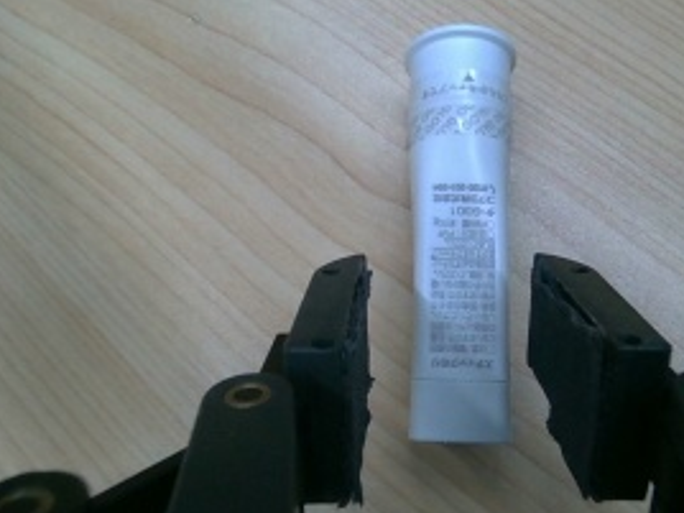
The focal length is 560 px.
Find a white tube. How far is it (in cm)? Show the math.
Location: (460, 57)
Edge pixels: (460, 26), (460, 440)
Size in the image = 440 − 26 = 414 px
Real size ≈ 8.7 cm
Depth = focal length × real size ÷ size in the image = 560 × 8.7 ÷ 414 = 11.8 cm
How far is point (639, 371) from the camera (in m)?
0.069
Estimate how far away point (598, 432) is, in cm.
7.2
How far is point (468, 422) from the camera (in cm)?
10.6
